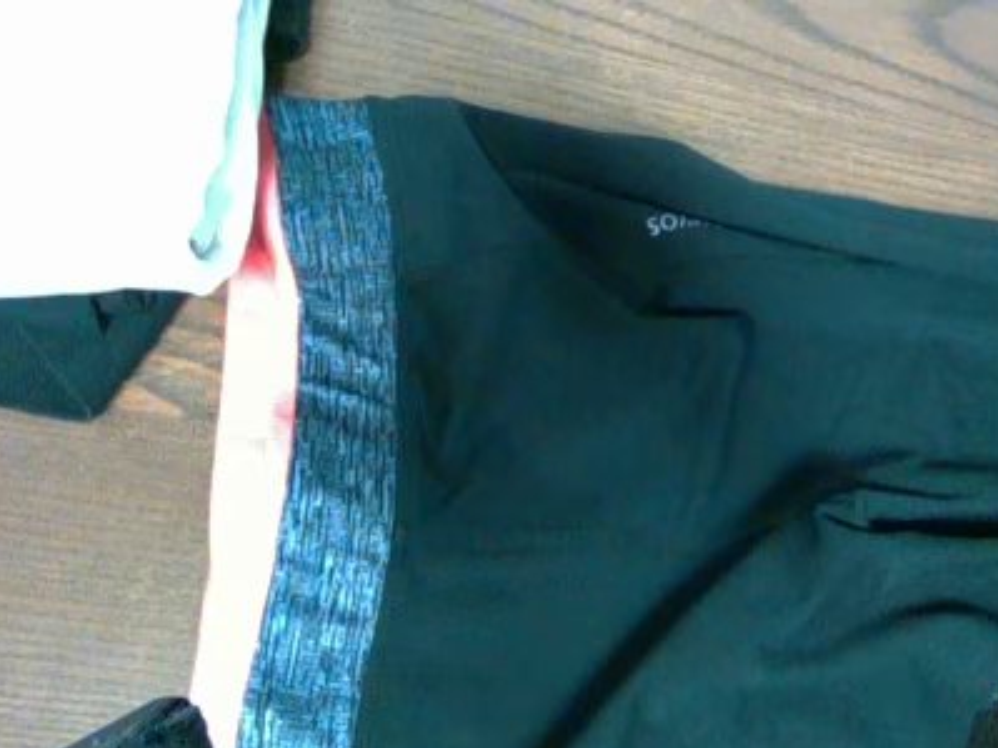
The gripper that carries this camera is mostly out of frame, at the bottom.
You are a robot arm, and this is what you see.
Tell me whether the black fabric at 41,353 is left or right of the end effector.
Left.
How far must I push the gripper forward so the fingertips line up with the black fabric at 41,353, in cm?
About 19.1 centimetres.
